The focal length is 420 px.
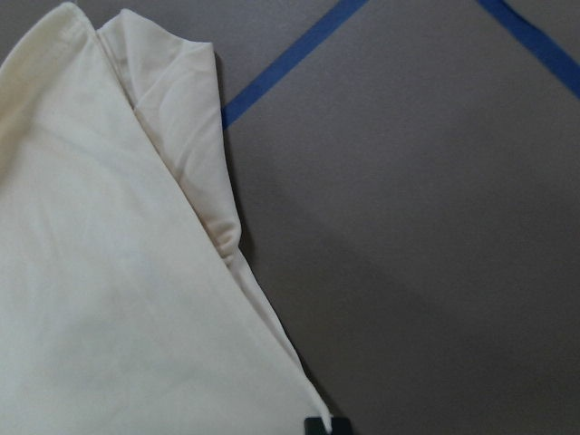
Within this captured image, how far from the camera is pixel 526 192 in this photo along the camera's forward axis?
0.183m

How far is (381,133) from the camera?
0.202 meters

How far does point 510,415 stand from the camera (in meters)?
0.177

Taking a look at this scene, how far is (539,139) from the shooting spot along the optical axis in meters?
0.184

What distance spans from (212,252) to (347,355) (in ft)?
0.266

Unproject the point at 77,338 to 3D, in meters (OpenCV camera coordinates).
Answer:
(-0.114, 0.065, 0.223)

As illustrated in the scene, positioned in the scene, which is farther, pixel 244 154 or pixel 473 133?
pixel 244 154

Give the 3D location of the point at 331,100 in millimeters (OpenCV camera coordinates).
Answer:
(20, -58, 210)

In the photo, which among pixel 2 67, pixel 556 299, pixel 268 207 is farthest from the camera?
pixel 2 67

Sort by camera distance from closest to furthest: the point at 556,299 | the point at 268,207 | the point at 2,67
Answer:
the point at 556,299 < the point at 268,207 < the point at 2,67

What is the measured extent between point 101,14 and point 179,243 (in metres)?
0.153

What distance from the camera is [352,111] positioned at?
0.206 metres

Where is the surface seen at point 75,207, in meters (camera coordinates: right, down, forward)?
(-0.118, -0.004, 0.229)

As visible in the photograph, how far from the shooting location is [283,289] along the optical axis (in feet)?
0.682

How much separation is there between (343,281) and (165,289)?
8.9 centimetres

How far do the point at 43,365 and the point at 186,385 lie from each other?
0.088m

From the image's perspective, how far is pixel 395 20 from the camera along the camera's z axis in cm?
20.5

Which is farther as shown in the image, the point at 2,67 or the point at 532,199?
the point at 2,67

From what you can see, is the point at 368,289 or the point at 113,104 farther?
the point at 113,104

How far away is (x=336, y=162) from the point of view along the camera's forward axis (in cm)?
20.6

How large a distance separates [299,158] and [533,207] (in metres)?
0.108

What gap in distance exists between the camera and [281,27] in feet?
0.722
